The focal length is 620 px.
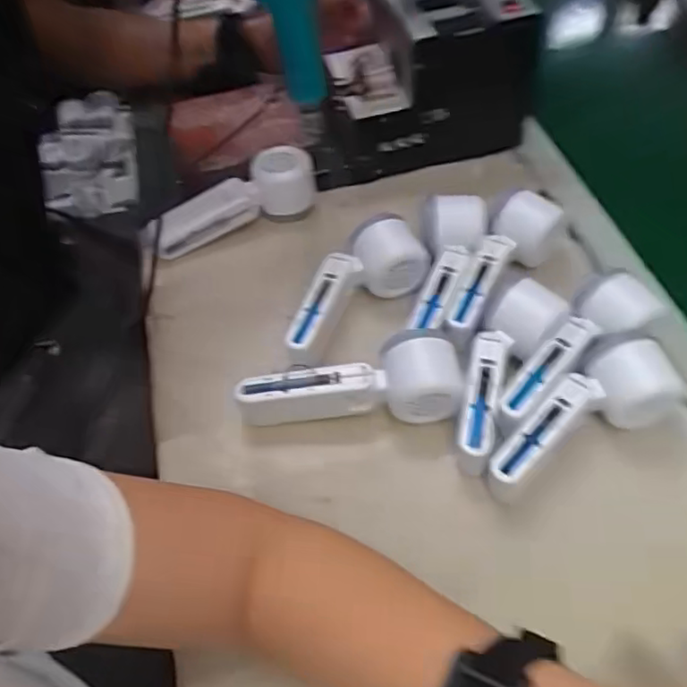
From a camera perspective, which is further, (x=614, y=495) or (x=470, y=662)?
(x=614, y=495)

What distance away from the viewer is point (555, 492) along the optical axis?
1.476 feet

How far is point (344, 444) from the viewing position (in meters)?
0.473

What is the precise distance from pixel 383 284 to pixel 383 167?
153 mm

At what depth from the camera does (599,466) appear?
1.485 feet

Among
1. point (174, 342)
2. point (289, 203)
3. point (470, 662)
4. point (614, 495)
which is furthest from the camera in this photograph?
point (289, 203)

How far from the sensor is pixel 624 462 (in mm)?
451

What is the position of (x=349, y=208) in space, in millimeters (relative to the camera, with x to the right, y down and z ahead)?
(6, -131, 607)

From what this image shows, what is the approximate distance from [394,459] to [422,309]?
0.403ft

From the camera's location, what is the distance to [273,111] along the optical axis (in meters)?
0.638

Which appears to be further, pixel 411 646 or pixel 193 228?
pixel 193 228

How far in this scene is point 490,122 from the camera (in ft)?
2.015

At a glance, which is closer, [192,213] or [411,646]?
[411,646]

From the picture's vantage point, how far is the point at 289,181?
1.900 feet

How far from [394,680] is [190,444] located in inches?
9.63

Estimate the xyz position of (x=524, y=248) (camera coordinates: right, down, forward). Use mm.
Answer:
(156, -82, 539)

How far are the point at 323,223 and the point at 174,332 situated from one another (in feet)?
0.569

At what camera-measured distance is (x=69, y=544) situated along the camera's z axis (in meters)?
0.280

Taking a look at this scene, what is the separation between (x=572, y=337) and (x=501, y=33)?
0.280 meters

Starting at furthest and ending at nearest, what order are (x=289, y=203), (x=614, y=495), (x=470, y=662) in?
(x=289, y=203) → (x=614, y=495) → (x=470, y=662)

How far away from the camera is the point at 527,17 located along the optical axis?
536 mm

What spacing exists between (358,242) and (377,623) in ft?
1.059

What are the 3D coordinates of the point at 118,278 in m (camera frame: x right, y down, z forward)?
(-0.285, -0.082, 0.791)
